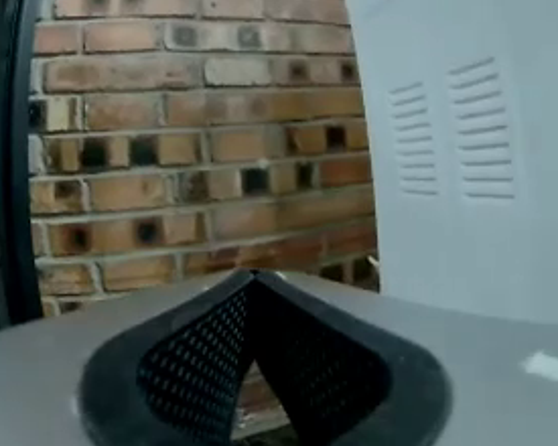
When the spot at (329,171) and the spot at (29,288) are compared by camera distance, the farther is the spot at (329,171).
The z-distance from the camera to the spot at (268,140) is 477 mm.
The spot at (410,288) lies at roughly 359 mm from the camera.
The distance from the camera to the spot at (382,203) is 373 mm.
